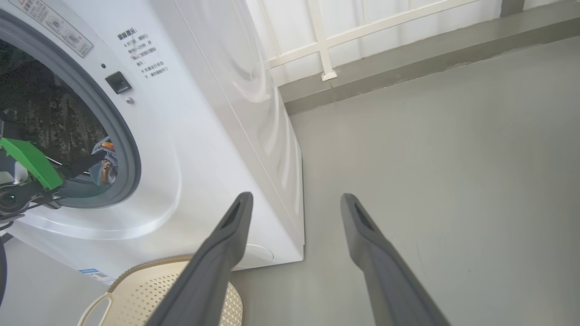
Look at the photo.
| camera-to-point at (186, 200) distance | 34.1 centimeters |
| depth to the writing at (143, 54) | 20.8 centimeters |
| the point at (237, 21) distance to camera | 39.1 centimeters |
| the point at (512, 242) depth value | 36.1 centimeters |
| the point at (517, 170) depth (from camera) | 45.5 centimeters |
